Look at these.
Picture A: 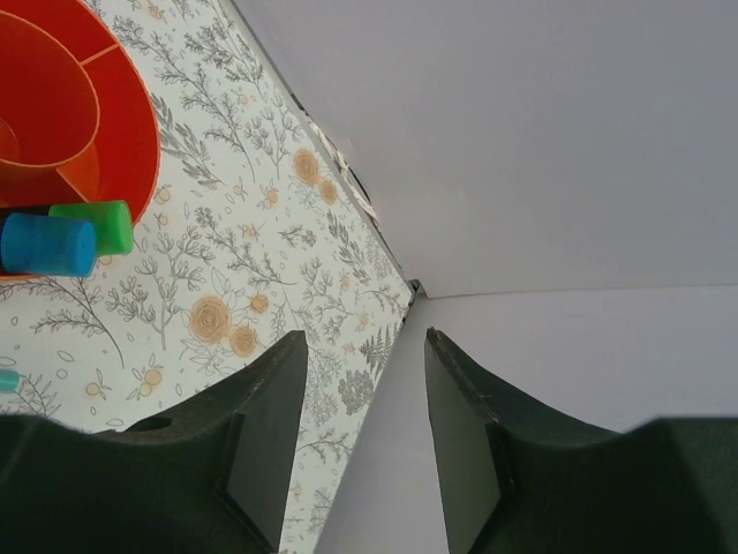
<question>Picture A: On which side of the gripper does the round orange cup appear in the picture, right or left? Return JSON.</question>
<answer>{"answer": "left"}</answer>
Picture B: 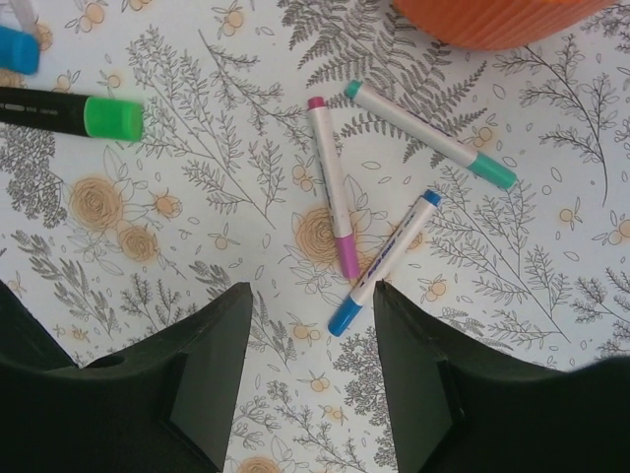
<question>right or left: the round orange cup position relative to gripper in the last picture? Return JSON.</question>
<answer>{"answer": "right"}</answer>
